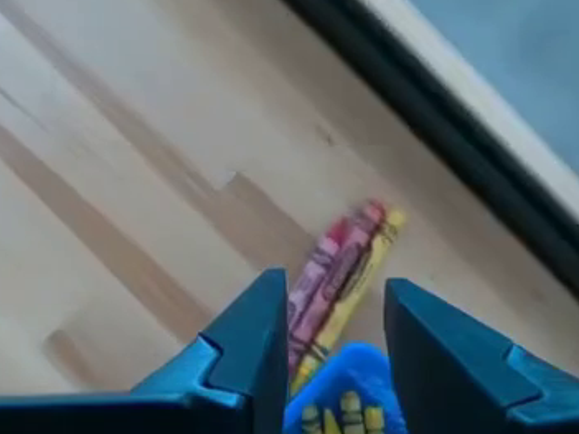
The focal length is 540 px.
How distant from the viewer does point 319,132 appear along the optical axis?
0.808 feet

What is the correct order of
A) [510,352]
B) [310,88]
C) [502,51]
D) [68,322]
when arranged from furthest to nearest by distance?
[502,51] → [310,88] → [68,322] → [510,352]

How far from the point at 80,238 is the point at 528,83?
1.212m

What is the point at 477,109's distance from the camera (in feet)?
0.779

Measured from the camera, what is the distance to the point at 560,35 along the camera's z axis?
4.036ft

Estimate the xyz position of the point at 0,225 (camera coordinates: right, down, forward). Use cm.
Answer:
(-12.2, 0.3, 22.7)

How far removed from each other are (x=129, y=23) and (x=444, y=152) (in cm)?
15.5

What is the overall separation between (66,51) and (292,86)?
102mm

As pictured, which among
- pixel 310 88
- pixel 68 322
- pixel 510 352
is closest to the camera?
pixel 510 352

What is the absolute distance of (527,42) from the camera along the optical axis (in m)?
1.219

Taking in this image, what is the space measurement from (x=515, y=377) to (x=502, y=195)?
188 millimetres

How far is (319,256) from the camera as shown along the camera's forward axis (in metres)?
0.240

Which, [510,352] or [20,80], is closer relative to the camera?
[510,352]

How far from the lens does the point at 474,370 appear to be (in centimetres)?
6.8

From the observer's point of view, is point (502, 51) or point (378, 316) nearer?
point (378, 316)

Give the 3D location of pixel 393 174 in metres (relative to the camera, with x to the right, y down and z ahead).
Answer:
(0.049, -0.020, 0.248)

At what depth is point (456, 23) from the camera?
1202 millimetres

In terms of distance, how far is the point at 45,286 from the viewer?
22.7cm

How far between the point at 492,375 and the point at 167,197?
18.9 cm

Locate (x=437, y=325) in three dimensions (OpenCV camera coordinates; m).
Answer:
(0.023, 0.017, 0.081)

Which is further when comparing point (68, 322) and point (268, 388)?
point (68, 322)

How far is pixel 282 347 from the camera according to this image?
0.083 m

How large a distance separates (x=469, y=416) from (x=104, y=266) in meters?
0.192
